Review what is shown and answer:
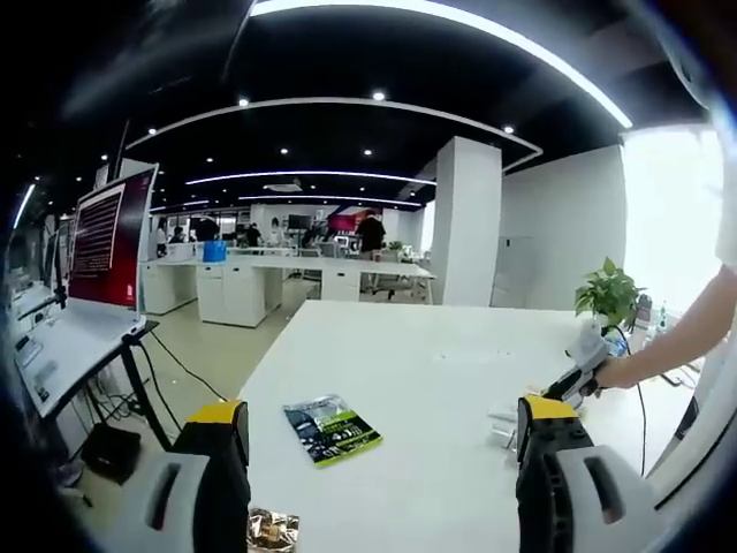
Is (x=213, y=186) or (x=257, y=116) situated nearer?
(x=257, y=116)

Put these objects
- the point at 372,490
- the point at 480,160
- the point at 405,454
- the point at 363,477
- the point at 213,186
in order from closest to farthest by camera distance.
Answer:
1. the point at 372,490
2. the point at 363,477
3. the point at 405,454
4. the point at 480,160
5. the point at 213,186

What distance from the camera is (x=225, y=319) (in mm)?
2377

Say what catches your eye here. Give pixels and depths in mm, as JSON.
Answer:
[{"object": "broad white table", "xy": [461, 380], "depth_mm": 530}]

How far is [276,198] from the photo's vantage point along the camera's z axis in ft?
16.81

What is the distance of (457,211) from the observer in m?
2.66

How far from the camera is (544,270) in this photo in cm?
265.4

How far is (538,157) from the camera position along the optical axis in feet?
8.26

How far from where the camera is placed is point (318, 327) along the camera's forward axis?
811mm

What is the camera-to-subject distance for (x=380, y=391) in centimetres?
48.3

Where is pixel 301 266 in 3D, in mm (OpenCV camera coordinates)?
(-832, -271, 2473)

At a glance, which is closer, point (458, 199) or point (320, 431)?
point (320, 431)

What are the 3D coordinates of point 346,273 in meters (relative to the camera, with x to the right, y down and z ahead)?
(-0.340, -0.188, 2.434)

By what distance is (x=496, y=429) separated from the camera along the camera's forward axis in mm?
328

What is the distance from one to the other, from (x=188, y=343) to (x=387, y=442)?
245.6cm

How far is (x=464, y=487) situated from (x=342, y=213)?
5.45 meters

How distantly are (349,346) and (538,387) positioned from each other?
533 mm

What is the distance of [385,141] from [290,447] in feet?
13.17
